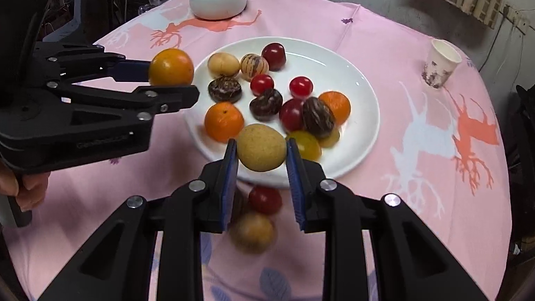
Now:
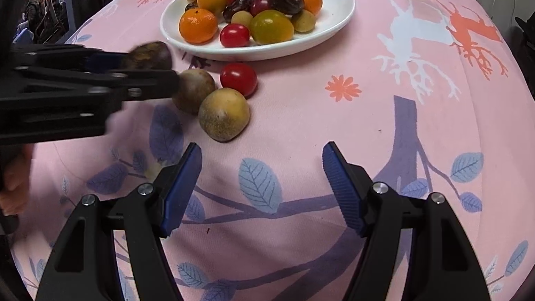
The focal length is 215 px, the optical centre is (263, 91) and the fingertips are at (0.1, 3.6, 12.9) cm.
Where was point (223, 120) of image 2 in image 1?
[251, 244]
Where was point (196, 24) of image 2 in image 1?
[225, 127]
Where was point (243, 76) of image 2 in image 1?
[270, 200]
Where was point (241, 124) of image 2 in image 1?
[266, 245]
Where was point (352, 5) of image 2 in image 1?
[377, 122]
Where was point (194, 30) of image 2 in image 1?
[222, 133]
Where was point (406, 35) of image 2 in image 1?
[415, 148]
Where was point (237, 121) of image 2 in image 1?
[262, 244]
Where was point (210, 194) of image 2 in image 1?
[236, 290]
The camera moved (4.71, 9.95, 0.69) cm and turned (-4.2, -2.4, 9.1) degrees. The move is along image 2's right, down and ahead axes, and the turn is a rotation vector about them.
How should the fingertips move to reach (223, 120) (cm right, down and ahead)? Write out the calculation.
In image 1: (251, 244)
Lens distortion: too large to triangulate
Estimated depth ≈ 15.0 cm
Right of the camera = (x - centre x) * depth / focal length = (223 - 263) * 15.0 / 215 = -2.8 cm
Down from the camera = (y - centre y) * depth / focal length = (120 - 91) * 15.0 / 215 = 2.0 cm
From the fingertips = (right, down, depth) - fingertips = (-2.8, 2.0, 15.0) - (0.1, 3.6, 12.9) = (-2.9, -1.6, 2.1) cm
Would the fingertips close on that exact spot? no
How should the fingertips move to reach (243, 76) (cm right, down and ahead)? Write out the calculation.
In image 1: (270, 200)
Lens distortion: too large to triangulate
Estimated depth ≈ 18.0 cm
Right of the camera = (x - centre x) * depth / focal length = (243 - 263) * 18.0 / 215 = -1.7 cm
Down from the camera = (y - centre y) * depth / focal length = (76 - 91) * 18.0 / 215 = -1.3 cm
From the fingertips = (right, down, depth) - fingertips = (-1.7, -1.3, 18.0) - (0.1, 3.6, 12.9) = (-1.8, -4.9, 5.1) cm
Would the fingertips close on that exact spot? no
